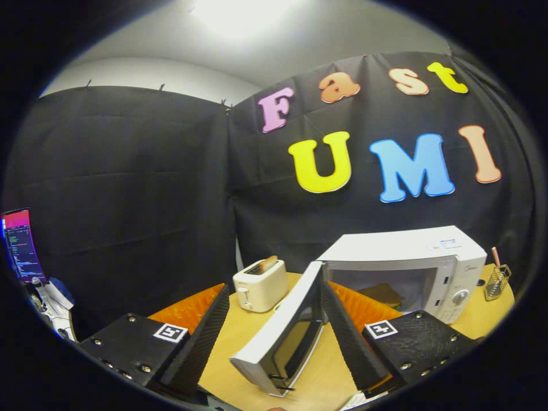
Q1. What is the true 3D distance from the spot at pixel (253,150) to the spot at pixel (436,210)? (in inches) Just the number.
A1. 39.5

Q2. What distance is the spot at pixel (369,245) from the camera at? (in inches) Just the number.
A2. 16.9

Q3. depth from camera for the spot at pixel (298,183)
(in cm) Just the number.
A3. 90.1

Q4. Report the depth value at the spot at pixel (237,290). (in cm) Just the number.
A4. 53.4

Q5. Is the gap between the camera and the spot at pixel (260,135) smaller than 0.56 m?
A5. no

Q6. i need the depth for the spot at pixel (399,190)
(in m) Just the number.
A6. 0.638

